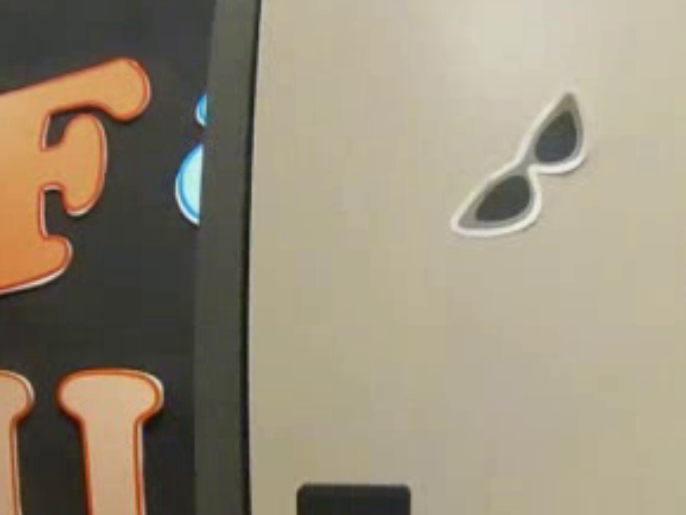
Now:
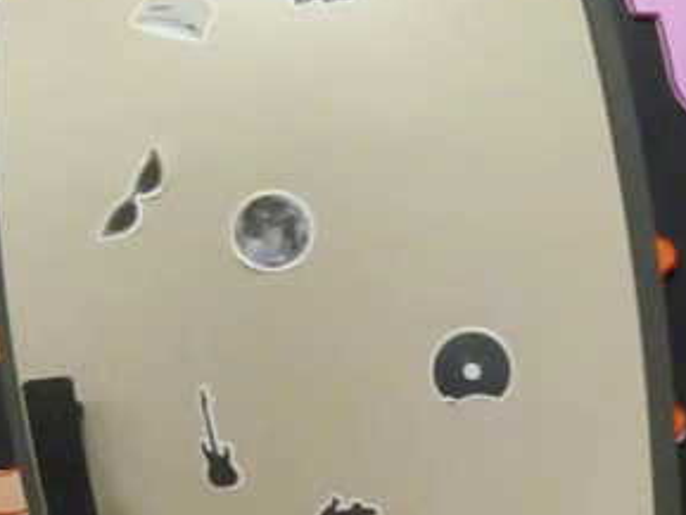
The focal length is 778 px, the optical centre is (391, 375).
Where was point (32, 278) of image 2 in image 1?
[306, 288]
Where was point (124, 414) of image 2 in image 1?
out of view
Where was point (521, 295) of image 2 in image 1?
out of view
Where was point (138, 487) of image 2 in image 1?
out of view
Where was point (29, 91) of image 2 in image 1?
out of view
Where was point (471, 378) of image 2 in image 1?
out of view
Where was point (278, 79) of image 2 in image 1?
out of view
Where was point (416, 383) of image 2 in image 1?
out of view
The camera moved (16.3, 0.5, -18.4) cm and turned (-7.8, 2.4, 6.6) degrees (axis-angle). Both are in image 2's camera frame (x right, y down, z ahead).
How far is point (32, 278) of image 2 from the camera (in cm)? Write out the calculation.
Match in image 1: (306, 288)
Lens distortion: too large to triangulate
Estimated depth: about 40.5 cm
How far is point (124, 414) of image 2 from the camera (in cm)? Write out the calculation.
Match in image 1: out of view, so can't triangulate
Estimated depth: about 41.0 cm
